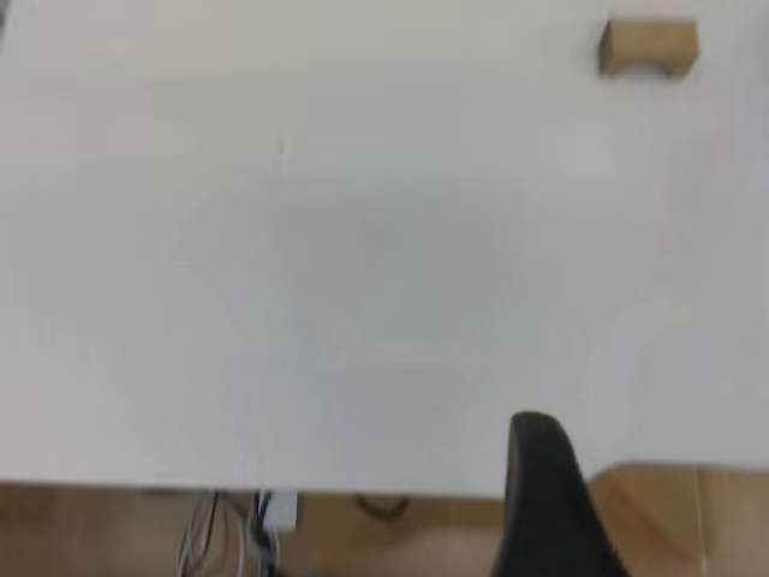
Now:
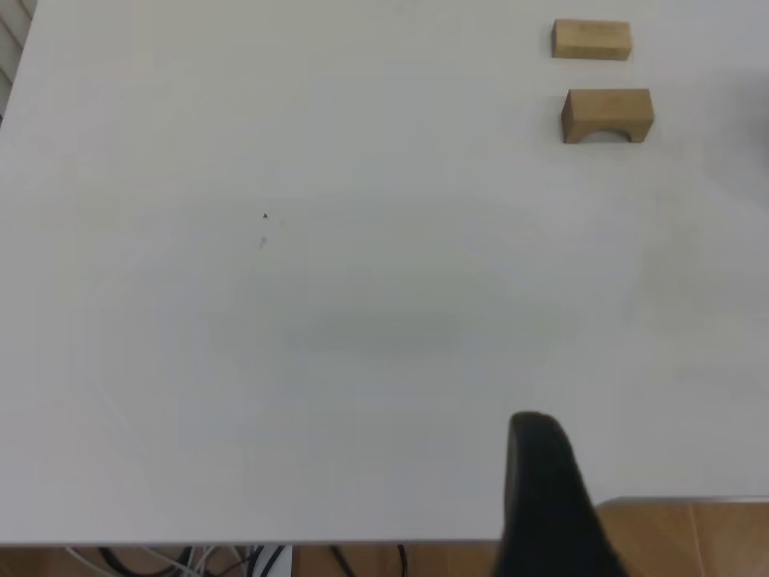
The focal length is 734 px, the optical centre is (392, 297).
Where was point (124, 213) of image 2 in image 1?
[132, 135]
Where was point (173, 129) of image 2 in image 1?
[184, 43]
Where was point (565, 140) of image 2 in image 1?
[601, 71]
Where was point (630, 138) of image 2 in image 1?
[670, 73]
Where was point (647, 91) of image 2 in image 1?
[694, 23]
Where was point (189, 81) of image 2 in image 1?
out of view
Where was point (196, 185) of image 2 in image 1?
[207, 107]
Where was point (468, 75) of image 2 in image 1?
out of view
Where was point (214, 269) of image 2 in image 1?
[226, 200]
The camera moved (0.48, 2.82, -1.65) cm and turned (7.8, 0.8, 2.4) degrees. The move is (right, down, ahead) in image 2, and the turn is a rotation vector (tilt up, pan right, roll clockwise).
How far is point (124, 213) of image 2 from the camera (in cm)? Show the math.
Same point in image 1: (132, 135)
Lens distortion: small
Corrected for the turn = (132, 135) rotated by (-7.8, -0.8, -2.4) degrees = (121, 248)
Parallax in y = 248 - 213 = 35 px
Pixels from centre = 248 - 297 = -49 px
Depth = (focal length · move down - pixels from centre · move ahead) / parallax = (734 · 2.82 - (-49) · (-1.65)) / 35 = (2069.88 - 80.85) / 35 = 1989.03 / 35 = 56.8 cm
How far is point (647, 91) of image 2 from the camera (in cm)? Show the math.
Same point in image 1: (694, 23)
Lens distortion: small
Corrected for the turn = (694, 23) rotated by (-7.8, -0.8, -2.4) degrees = (661, 122)
Parallax in y = 122 - 91 = 31 px
Pixels from centre = 122 - 297 = -175 px
Depth = (focal length · move down - pixels from centre · move ahead) / parallax = (734 · 2.82 - (-175) · (-1.65)) / 31 = (2069.88 - 288.75) / 31 = 1781.13 / 31 = 57.5 cm
